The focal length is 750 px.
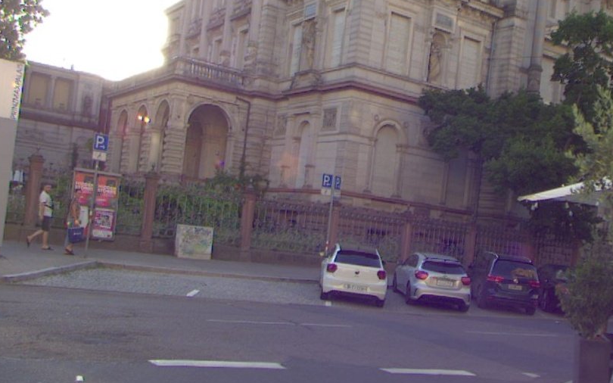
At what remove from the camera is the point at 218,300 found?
17.1m

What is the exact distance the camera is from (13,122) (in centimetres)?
1742

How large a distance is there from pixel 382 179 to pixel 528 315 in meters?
14.5

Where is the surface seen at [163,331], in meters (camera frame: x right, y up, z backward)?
(-1.91, -1.83, -10.17)

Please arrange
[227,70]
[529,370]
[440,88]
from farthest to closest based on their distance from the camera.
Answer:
[227,70] > [440,88] > [529,370]

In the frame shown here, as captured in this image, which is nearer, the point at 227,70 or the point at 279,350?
the point at 279,350

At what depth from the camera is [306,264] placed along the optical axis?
87.2 ft

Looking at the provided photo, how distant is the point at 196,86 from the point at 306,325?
89.6 ft

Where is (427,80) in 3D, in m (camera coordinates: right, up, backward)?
(6.04, 5.29, -36.97)

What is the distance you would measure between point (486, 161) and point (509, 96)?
5.40 meters

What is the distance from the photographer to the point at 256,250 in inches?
1024

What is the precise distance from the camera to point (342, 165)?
34582 millimetres

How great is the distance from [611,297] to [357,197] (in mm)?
26966

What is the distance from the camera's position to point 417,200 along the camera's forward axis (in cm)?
3671

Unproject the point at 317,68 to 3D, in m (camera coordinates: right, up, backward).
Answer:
(0.62, 5.89, -37.67)

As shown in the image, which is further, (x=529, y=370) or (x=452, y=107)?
(x=452, y=107)

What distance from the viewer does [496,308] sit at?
23492 mm

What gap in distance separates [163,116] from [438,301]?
2536cm

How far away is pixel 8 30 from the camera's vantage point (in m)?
57.3

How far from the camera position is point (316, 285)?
22.9 meters

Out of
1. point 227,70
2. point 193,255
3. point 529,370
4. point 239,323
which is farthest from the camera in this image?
point 227,70

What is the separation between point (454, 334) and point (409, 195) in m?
21.8

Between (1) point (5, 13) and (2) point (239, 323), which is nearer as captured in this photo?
(2) point (239, 323)
